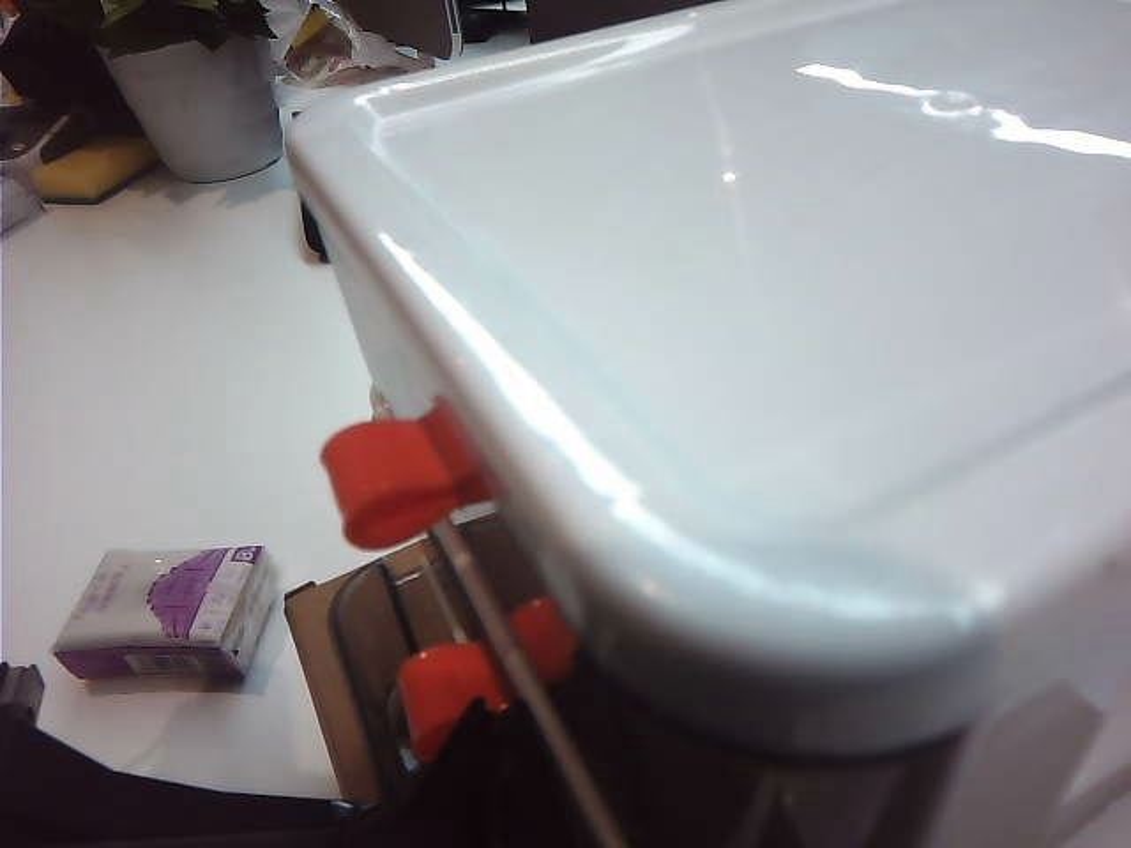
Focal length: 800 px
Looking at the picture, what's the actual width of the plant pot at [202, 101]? 0.126 metres
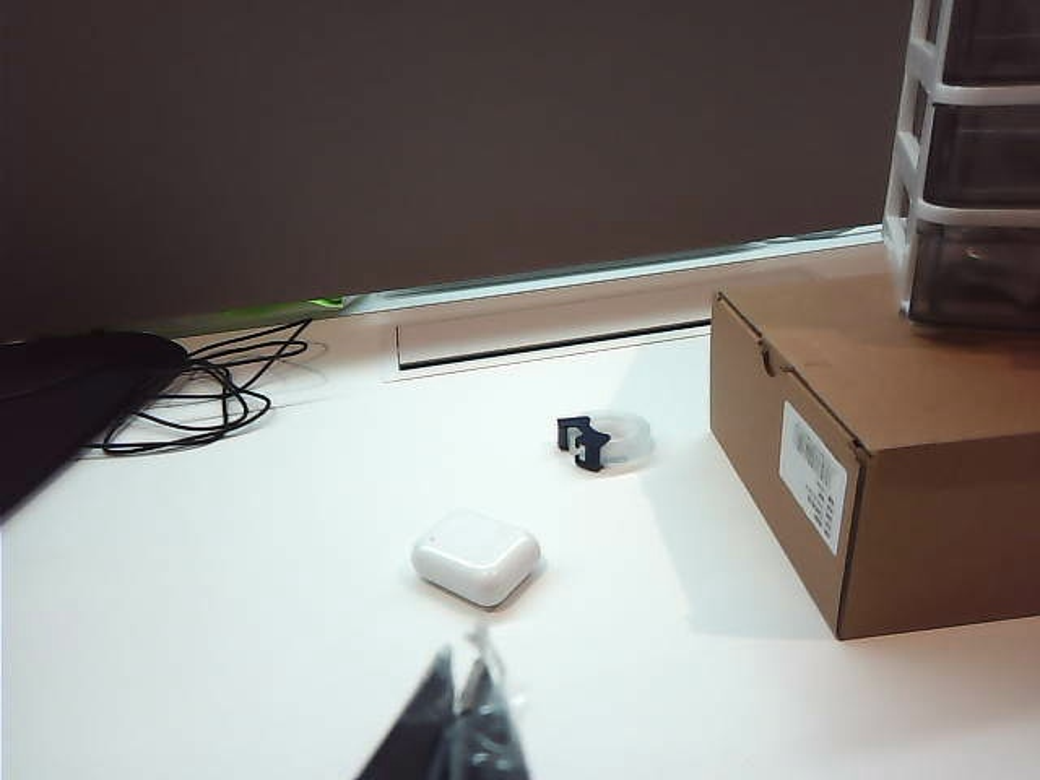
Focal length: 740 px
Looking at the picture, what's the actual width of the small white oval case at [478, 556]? 0.050 metres
